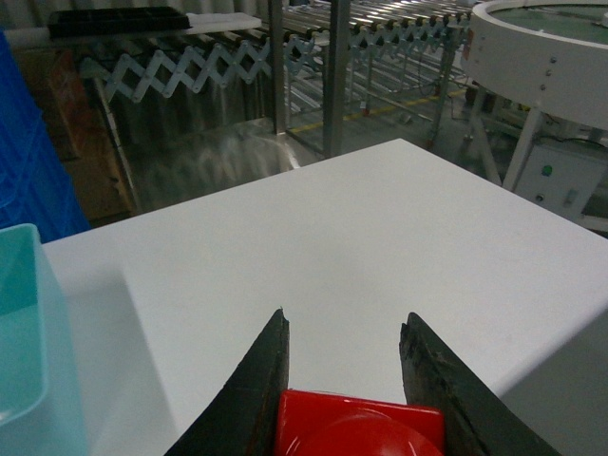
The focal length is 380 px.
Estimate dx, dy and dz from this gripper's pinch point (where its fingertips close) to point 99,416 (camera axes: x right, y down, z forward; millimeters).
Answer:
(-196, 137, 236)

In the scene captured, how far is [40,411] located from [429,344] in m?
0.251

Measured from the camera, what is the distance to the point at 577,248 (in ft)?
1.755

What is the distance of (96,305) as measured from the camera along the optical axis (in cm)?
44.2

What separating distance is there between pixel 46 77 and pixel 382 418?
1058 mm

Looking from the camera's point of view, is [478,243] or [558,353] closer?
[558,353]

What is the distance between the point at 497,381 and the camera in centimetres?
37.3

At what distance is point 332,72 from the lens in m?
1.060

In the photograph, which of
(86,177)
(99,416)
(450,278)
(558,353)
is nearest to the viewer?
(99,416)

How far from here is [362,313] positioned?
44.1 centimetres

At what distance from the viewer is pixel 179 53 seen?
141.1 cm

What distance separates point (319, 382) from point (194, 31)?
62.04 inches

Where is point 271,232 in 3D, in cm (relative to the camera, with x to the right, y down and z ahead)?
(-5.7, -0.7, 56.5)

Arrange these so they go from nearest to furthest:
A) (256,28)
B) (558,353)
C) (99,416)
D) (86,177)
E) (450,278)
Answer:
(99,416)
(558,353)
(450,278)
(86,177)
(256,28)

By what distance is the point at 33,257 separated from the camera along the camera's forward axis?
40.6 cm

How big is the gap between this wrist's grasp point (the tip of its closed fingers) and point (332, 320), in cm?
33.8

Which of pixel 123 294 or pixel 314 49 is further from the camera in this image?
pixel 314 49

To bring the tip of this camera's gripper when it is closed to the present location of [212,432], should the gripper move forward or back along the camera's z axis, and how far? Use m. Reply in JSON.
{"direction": "back", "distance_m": 0.039}

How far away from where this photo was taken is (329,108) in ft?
3.700

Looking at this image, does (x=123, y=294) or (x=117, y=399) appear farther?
(x=123, y=294)

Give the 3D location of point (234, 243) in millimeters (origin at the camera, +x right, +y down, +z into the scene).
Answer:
(-107, 10, 541)

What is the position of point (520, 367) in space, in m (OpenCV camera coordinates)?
(0.215, 0.133, 0.386)

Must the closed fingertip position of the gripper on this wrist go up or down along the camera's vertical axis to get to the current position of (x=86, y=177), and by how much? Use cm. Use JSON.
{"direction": "up", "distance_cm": 17.8}

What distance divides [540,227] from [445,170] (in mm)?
205

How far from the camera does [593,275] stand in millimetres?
493

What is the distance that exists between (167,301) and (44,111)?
2.298ft

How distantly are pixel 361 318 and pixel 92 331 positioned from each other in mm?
296
